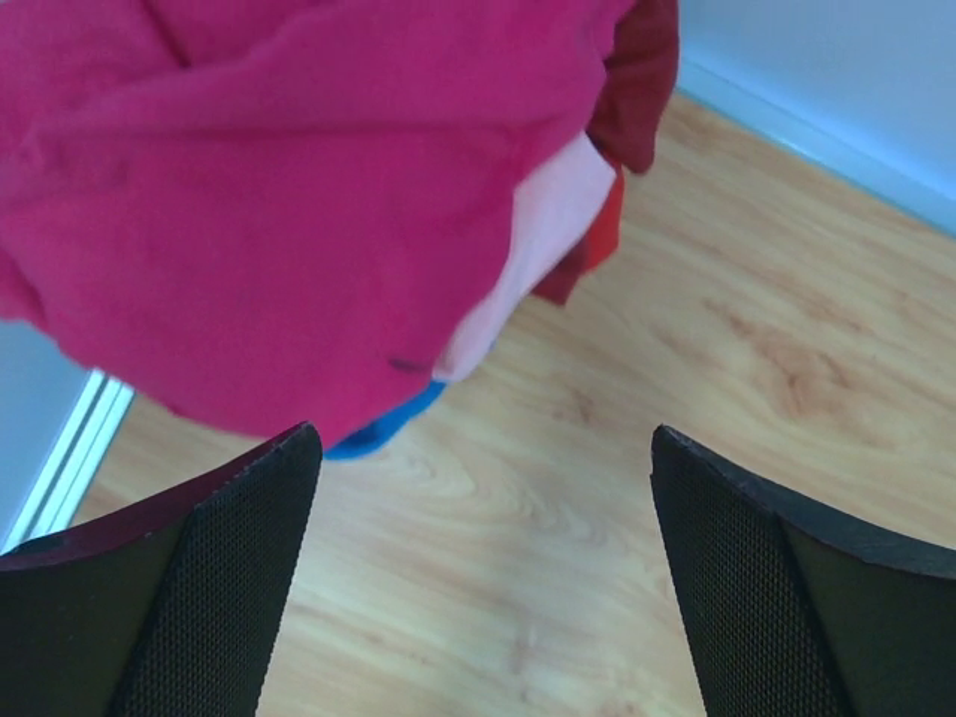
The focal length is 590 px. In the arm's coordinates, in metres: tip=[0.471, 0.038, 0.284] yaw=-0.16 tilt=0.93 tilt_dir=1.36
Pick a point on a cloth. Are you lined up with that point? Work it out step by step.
Cloth: at (257, 193)
Spot straight below the gripper: (462, 415)
Error right in the picture ≈ -0.086 m
Error up in the picture ≈ 0.091 m
Picture right, in the arm's axes = (cos(yaw), sin(yaw)) = (cos(-0.16), sin(-0.16)) = (0.987, -0.159)
Picture up, in the arm's axes = (-sin(yaw), cos(yaw)) = (0.159, 0.987)
Move = error right × picture right + error up × picture up = -0.086 × (0.987, -0.159) + 0.091 × (0.159, 0.987) = (-0.070, 0.103) m
New position = tip + move = (0.471, 0.038) + (-0.070, 0.103) = (0.401, 0.141) m
Distance to move = √((-0.070)² + 0.103²) = 0.125 m
Lined up (within 0.02 m)? 0.125 ≥ 0.02, so no
